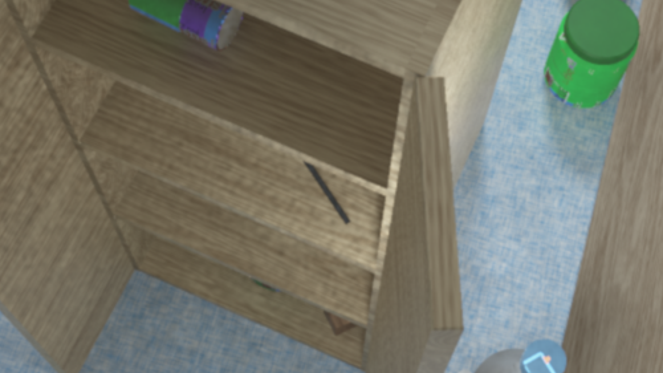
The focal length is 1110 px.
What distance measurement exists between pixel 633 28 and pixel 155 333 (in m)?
0.56

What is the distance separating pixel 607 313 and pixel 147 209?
3.208ft

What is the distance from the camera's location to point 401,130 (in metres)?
0.58

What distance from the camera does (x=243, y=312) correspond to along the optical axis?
107.9cm

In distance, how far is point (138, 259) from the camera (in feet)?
3.55

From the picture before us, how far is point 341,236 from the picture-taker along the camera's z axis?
0.80 meters

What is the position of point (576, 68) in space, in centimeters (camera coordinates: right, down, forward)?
(24.5, -11.8, 111.0)

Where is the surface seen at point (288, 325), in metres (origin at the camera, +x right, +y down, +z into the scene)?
(-0.042, 0.135, 1.074)

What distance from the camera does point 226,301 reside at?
108.3cm

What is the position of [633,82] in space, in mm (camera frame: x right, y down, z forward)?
(514, -176, 1880)

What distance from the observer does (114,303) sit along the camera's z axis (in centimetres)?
108.2

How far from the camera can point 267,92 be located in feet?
2.22

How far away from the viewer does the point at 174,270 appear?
109.5 centimetres

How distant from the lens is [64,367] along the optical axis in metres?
1.01
